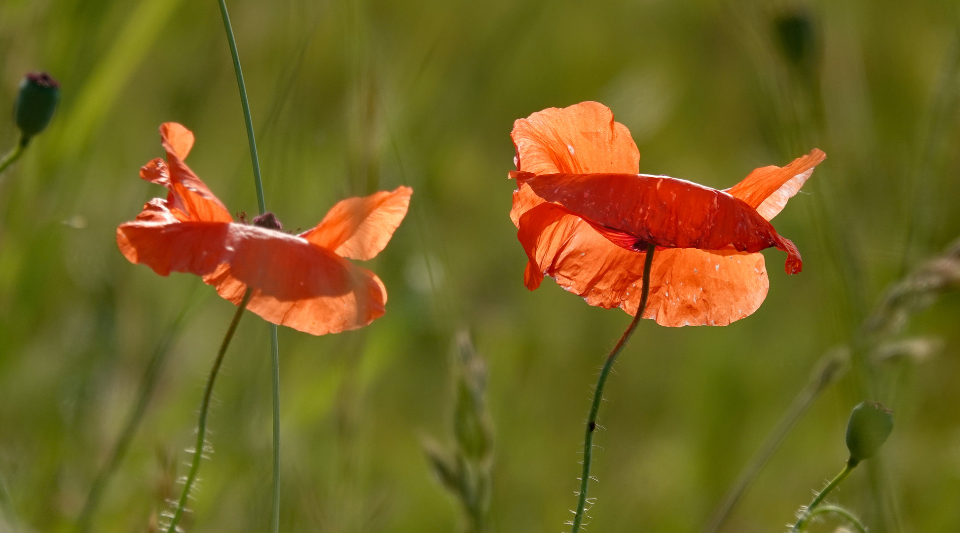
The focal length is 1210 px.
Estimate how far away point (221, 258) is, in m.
0.217
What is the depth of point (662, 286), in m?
0.266
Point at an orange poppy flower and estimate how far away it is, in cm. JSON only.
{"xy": [640, 211], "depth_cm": 23.3}
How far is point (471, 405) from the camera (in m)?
0.281
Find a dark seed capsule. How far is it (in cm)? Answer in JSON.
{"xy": [35, 104], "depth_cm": 25.4}
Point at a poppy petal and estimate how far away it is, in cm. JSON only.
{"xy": [662, 210], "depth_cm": 23.5}
